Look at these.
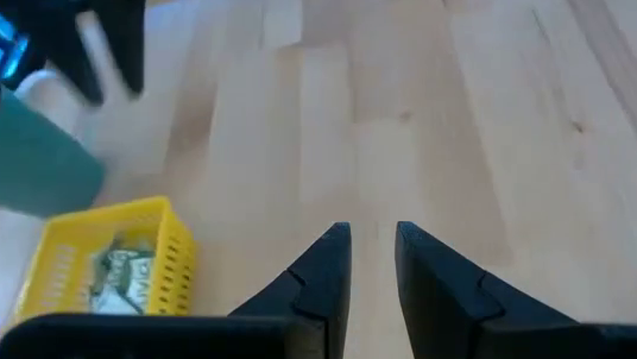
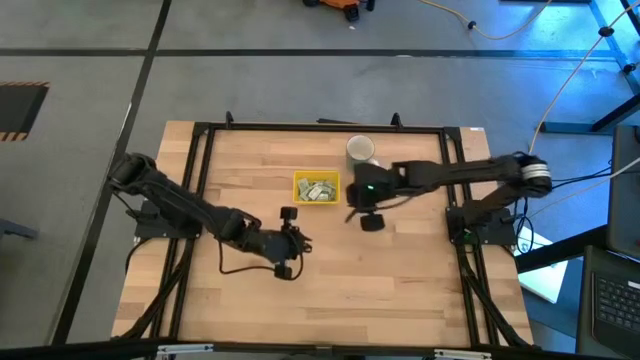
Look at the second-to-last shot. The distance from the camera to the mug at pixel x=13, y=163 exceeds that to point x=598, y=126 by 5.1 centimetres.
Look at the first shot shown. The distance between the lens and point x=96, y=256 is 31.5 centimetres.
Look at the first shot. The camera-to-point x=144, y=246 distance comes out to 30.6 centimetres.
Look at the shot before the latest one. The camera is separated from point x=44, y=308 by 28.2 centimetres.
